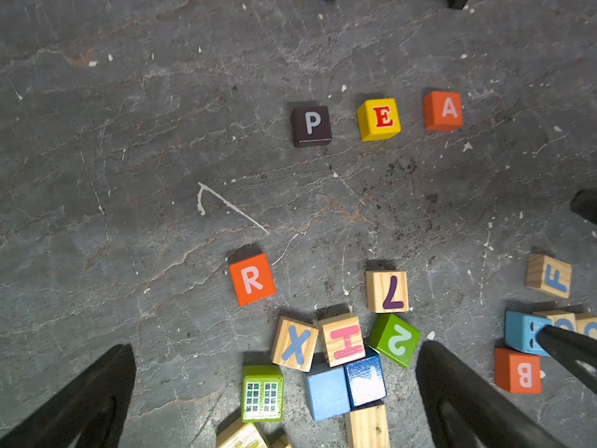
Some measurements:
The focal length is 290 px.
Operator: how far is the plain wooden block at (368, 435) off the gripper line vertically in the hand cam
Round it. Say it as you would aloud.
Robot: down: sixteen centimetres
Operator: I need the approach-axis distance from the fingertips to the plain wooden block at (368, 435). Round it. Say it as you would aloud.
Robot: six centimetres
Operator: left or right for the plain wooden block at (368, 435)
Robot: right
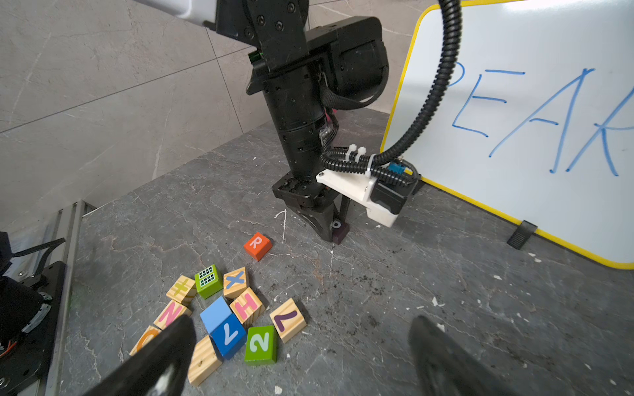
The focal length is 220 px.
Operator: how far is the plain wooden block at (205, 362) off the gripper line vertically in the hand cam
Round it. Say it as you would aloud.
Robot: down: fifteen centimetres
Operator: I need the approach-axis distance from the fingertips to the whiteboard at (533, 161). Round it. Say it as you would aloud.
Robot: eighteen centimetres
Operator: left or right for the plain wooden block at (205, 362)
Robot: left
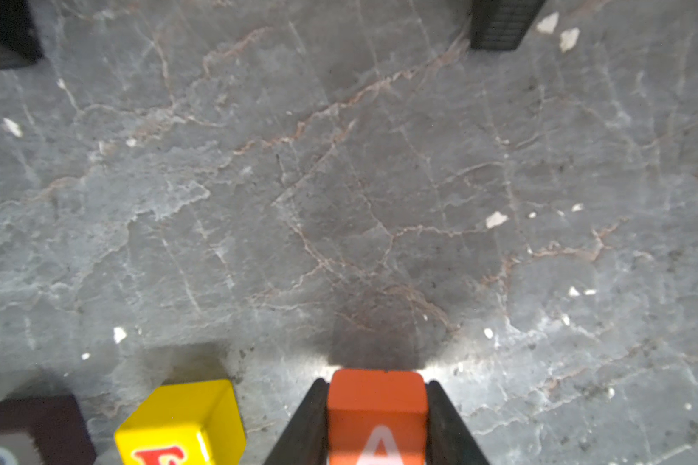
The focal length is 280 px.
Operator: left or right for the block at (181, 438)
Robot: left
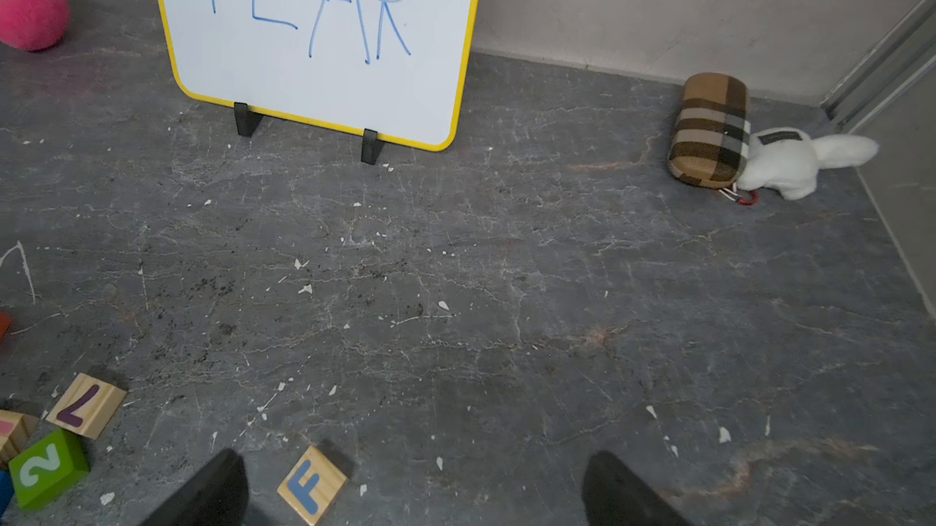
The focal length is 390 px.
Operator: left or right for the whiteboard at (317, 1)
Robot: left
